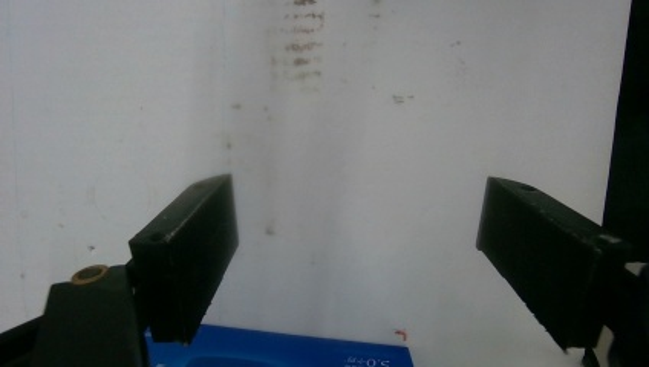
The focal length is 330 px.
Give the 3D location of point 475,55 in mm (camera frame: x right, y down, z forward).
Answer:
(113, -96, 248)

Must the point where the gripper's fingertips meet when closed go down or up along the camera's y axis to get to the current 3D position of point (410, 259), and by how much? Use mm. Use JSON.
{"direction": "down", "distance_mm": 52}

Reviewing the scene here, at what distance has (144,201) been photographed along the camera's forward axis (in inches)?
10.76

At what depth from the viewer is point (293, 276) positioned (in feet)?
0.887

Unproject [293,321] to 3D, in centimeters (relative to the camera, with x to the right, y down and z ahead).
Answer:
(-2.6, 11.4, 27.3)

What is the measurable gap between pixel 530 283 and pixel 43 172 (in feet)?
1.144

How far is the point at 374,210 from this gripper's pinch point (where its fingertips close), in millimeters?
152

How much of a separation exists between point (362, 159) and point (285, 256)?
0.099 metres

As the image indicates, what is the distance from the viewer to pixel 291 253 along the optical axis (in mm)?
269

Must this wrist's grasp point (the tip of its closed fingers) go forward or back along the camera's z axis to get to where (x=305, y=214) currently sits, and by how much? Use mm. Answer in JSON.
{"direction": "forward", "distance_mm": 152}

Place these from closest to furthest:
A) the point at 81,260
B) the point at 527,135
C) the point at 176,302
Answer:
the point at 176,302, the point at 527,135, the point at 81,260

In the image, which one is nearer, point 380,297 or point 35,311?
point 380,297

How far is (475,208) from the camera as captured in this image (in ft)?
0.845

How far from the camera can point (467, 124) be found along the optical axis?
0.253 metres

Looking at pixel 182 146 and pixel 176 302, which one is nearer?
pixel 176 302

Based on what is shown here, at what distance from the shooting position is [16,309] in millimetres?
289

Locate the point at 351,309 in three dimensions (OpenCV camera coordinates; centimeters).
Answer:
(2.1, 10.2, 27.0)

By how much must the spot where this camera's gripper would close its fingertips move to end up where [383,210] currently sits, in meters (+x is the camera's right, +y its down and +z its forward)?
(0.036, 0.013, 0.148)

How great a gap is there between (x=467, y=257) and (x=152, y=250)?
248 millimetres

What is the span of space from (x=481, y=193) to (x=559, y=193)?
5.9cm

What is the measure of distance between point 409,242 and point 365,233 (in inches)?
1.41

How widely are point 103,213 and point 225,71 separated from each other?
157mm

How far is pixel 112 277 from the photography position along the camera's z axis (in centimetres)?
6.5

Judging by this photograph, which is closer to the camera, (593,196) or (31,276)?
(593,196)

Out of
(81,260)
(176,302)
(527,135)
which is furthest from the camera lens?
(81,260)

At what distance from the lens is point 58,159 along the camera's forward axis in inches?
10.82

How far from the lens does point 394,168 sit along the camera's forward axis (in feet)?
0.848
